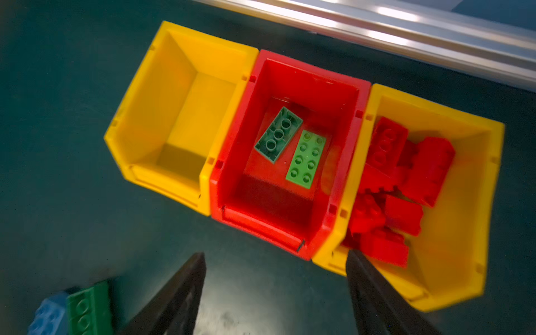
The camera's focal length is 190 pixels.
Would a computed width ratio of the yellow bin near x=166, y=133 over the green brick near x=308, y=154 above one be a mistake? No
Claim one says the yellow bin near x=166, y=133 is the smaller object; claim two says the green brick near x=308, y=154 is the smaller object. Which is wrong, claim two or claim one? Claim one
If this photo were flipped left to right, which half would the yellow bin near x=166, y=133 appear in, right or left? Right
